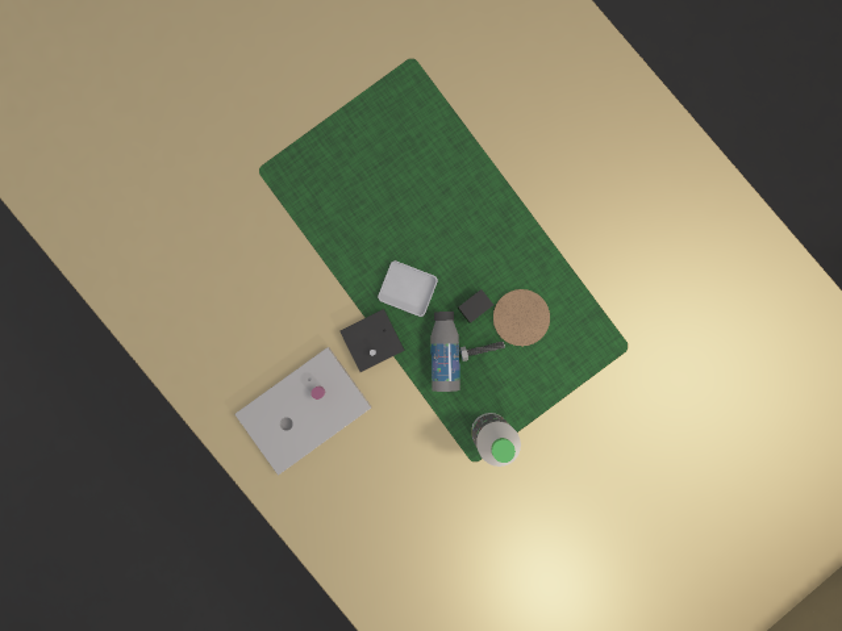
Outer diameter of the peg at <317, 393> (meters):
0.02 m
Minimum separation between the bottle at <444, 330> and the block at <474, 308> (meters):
0.01 m
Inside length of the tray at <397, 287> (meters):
0.07 m
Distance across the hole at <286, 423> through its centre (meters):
0.02 m
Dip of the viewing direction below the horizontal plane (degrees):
88°
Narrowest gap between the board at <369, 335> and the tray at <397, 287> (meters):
0.01 m
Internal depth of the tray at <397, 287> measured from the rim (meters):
0.01 m
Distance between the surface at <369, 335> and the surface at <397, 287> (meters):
0.09 m
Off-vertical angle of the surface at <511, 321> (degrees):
90°
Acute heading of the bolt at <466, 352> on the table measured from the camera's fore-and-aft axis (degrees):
72°
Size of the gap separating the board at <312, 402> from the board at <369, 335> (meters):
0.02 m
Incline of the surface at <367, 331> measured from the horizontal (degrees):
0°
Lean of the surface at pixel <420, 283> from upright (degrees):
90°
